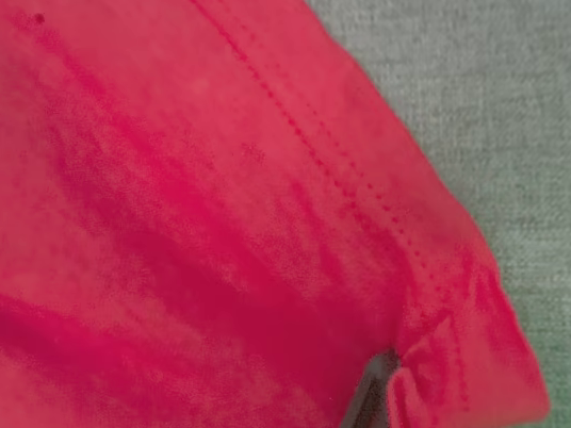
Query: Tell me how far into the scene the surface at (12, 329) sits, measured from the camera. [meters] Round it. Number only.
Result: 0.11
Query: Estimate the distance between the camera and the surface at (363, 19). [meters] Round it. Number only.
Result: 0.10
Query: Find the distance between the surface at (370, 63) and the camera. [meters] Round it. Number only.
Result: 0.10
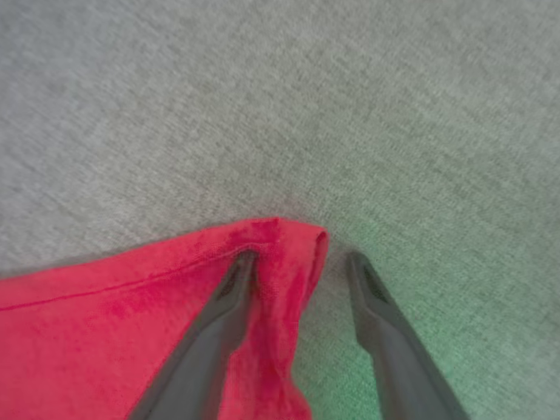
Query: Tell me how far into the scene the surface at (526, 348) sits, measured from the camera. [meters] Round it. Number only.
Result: 0.09
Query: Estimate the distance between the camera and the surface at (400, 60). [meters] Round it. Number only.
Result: 0.09
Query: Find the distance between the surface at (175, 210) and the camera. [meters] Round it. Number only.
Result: 0.09
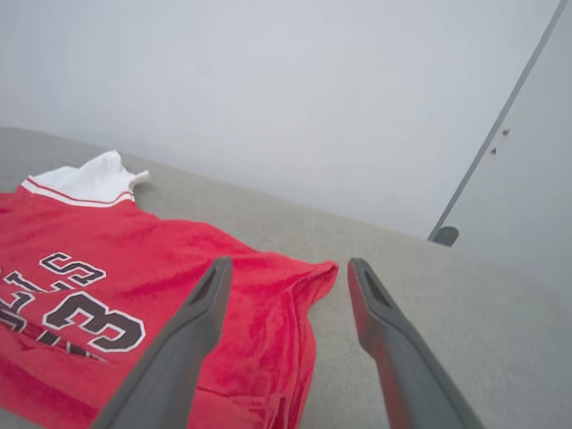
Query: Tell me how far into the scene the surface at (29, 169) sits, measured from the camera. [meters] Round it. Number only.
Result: 0.43
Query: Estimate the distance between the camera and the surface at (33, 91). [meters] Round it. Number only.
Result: 0.69
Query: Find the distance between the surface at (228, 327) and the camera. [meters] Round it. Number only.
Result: 0.26
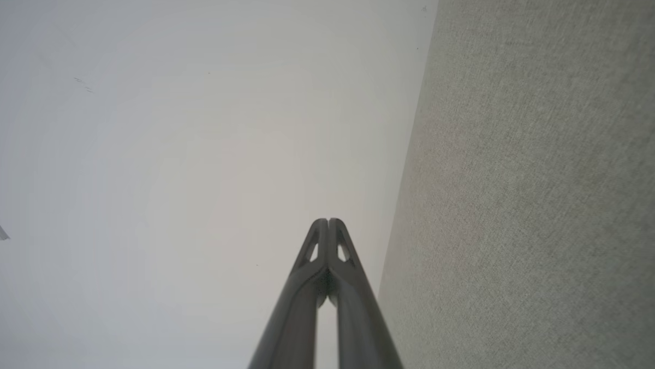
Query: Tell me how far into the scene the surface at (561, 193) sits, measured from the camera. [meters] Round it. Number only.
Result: 0.14
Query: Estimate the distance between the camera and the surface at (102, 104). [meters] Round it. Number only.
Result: 0.52
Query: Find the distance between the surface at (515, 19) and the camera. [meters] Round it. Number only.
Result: 0.16
